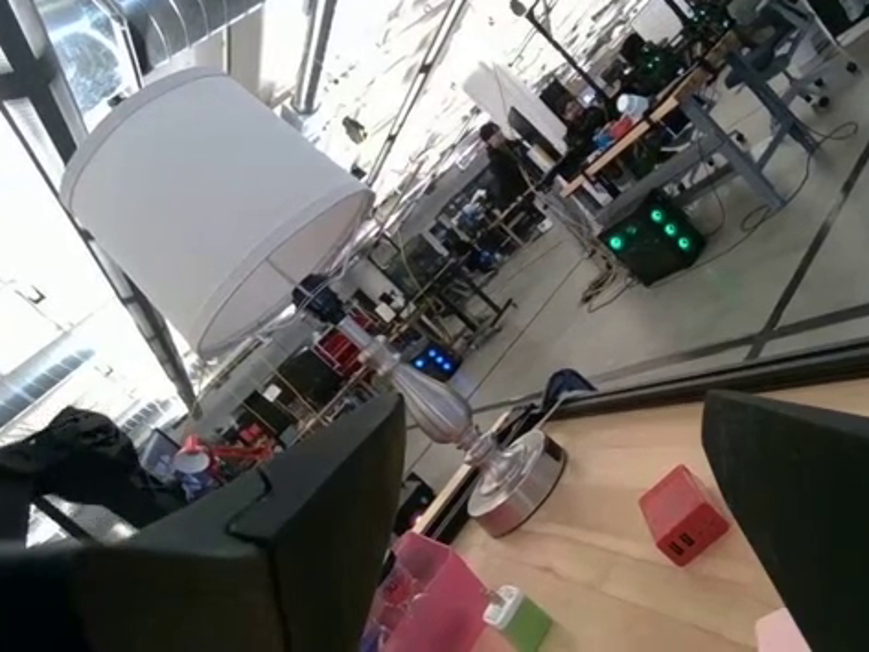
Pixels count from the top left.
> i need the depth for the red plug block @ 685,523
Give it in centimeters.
39.3 cm
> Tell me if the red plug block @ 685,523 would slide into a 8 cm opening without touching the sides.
yes
